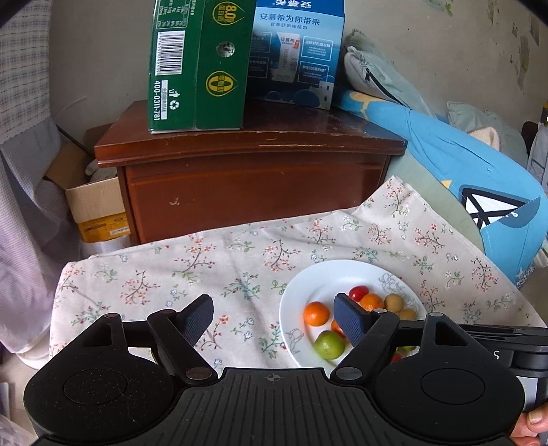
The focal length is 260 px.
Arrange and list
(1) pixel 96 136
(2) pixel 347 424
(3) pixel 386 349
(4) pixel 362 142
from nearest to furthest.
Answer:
(2) pixel 347 424
(3) pixel 386 349
(4) pixel 362 142
(1) pixel 96 136

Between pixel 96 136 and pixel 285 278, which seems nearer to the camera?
pixel 285 278

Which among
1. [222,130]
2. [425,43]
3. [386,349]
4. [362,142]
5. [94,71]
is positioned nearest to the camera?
[386,349]

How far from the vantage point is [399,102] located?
0.440 m

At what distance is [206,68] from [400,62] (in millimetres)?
849

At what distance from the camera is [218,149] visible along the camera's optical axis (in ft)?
0.966

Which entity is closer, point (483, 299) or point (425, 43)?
point (483, 299)

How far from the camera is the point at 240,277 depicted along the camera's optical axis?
1.112 feet

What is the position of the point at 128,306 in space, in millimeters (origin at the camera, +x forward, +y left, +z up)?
(274, 182, -86)

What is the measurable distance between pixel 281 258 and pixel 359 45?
622 mm

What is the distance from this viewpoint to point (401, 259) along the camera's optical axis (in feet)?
1.294

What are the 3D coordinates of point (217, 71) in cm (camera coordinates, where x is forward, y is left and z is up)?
(23.8, 6.4, 18.4)

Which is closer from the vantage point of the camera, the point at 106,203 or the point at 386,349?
the point at 386,349

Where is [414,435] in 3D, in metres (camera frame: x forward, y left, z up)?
(0.034, -0.028, -0.040)

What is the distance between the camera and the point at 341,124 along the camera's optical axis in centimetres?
40.4

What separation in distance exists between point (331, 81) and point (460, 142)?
310 millimetres

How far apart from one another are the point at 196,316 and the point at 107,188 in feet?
1.312

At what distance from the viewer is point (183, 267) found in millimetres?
335

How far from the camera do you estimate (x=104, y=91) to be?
1.591ft

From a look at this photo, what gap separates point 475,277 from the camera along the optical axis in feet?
1.010

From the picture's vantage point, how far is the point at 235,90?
259 mm

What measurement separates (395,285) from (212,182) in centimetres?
29.8

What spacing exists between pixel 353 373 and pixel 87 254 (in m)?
0.565
